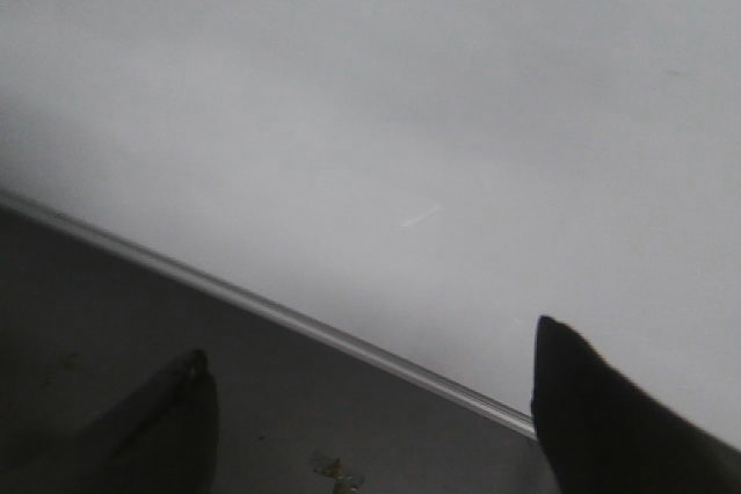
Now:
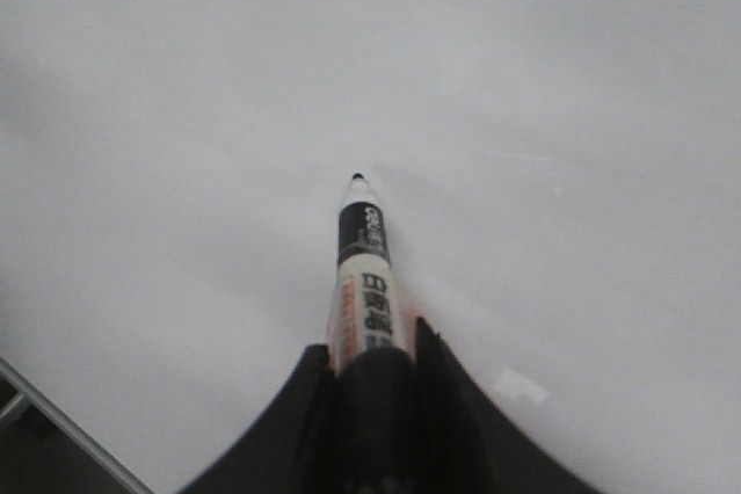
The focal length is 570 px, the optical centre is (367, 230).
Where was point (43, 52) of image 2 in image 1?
out of view
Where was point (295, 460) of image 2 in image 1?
on the gripper
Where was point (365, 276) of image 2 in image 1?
out of view
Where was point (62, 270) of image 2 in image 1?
out of view
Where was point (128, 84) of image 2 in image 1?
out of view
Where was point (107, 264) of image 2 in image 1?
out of view
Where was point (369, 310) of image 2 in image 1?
out of view
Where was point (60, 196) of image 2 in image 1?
out of view
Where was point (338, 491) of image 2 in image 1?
on the gripper
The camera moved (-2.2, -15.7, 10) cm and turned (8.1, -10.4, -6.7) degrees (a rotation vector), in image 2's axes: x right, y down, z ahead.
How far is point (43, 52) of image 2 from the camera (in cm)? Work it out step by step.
Same point in image 1: out of view, so can't triangulate
Depth ≈ 30.3 cm
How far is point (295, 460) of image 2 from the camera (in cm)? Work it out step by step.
Same point in image 1: it moves with the camera, so can't triangulate
Depth ≈ 7.3 cm
